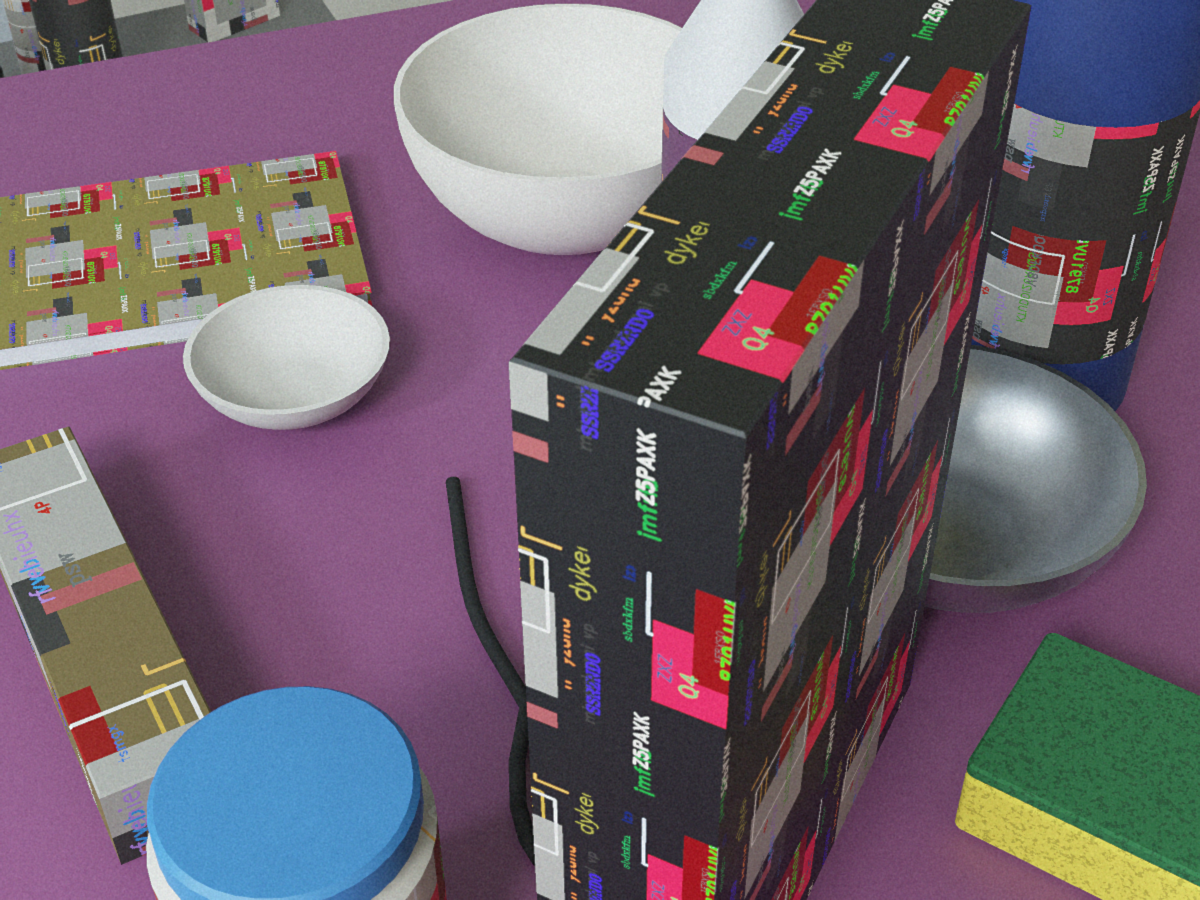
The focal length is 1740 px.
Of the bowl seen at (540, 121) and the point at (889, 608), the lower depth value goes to the point at (889, 608).
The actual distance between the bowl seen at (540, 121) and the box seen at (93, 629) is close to 15.8 inches.
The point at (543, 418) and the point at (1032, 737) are 11.7 inches apart.
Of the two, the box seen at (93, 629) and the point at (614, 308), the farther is the box seen at (93, 629).
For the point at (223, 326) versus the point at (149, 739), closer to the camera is the point at (149, 739).
